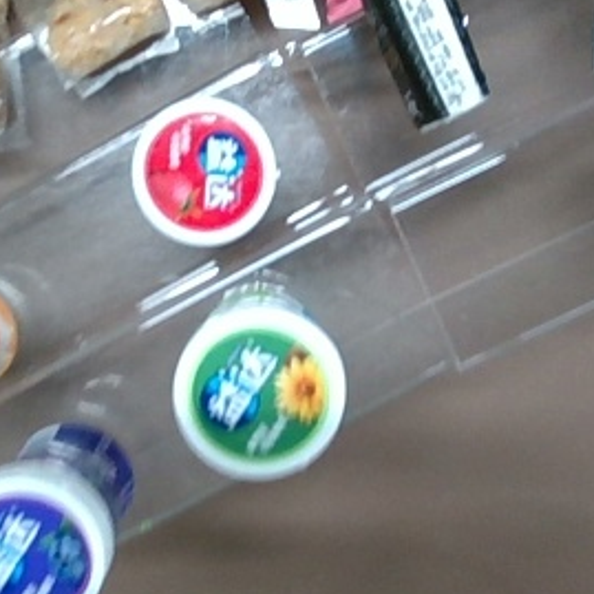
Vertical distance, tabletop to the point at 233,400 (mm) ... 233
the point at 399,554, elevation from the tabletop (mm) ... 0
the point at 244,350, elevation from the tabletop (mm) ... 233
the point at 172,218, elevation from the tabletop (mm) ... 169
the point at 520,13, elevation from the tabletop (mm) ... 0
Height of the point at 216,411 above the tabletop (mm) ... 233
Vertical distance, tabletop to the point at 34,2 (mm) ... 27
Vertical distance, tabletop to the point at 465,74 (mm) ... 144
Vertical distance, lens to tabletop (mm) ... 498
